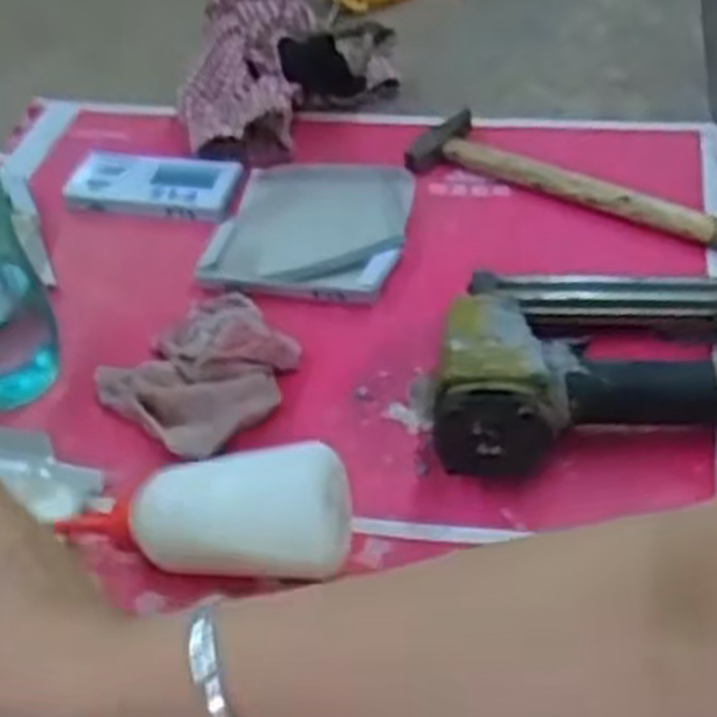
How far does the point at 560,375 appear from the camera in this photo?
1.915 feet

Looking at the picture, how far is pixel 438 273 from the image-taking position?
0.734m

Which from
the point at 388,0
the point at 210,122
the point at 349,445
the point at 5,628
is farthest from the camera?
the point at 388,0

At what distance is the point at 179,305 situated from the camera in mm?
726

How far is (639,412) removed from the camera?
0.575 meters

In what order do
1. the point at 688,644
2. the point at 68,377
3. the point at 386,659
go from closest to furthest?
the point at 688,644 < the point at 386,659 < the point at 68,377

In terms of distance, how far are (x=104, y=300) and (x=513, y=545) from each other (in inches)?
17.78

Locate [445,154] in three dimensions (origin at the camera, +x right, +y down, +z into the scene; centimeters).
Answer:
(6.5, -15.2, 81.7)

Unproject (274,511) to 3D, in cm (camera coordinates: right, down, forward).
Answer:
(-4.1, 7.5, 53.7)

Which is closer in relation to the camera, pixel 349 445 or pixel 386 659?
pixel 386 659

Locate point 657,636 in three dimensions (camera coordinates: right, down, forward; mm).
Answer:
(90, 84, 328)

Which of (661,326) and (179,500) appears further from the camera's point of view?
(661,326)

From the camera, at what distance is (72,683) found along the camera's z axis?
1.310ft

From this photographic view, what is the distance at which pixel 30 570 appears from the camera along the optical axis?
0.422 meters

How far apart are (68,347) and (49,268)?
8.6 centimetres

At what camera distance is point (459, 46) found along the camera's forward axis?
0.967 meters

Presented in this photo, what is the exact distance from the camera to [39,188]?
82.5 cm

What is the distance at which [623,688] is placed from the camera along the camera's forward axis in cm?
32.9

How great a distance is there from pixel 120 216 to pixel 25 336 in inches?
6.41

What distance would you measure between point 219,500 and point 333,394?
0.450 ft

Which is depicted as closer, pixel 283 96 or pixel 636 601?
pixel 636 601

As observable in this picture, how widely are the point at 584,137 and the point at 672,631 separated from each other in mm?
609

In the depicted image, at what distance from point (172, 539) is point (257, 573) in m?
0.044
